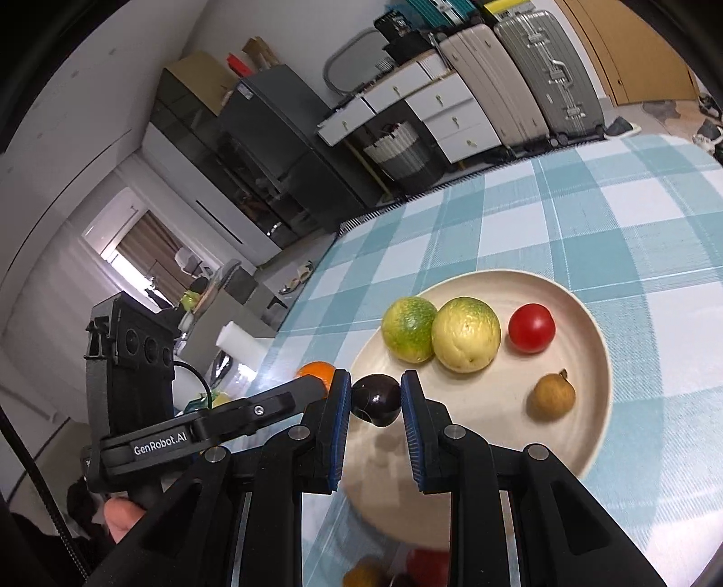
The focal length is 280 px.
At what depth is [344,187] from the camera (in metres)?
2.019

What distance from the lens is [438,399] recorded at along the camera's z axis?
19.9 centimetres

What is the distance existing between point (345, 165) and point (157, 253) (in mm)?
3616

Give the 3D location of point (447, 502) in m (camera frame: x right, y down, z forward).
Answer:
(0.047, 0.122, 0.142)

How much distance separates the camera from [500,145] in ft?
4.473

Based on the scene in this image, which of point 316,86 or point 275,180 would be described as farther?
point 275,180

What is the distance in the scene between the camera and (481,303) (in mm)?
179

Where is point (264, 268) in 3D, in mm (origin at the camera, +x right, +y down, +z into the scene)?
(-1455, -574, 3432)

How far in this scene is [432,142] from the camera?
165.4cm

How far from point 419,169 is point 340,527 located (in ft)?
6.572

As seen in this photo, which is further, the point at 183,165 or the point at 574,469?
the point at 183,165

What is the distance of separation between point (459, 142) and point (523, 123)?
0.443 meters

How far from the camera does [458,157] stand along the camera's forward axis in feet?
5.114

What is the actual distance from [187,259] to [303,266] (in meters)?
2.627

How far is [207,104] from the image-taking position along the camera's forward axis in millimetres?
1493

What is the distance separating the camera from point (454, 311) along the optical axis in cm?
17.9

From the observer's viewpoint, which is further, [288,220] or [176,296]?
[176,296]
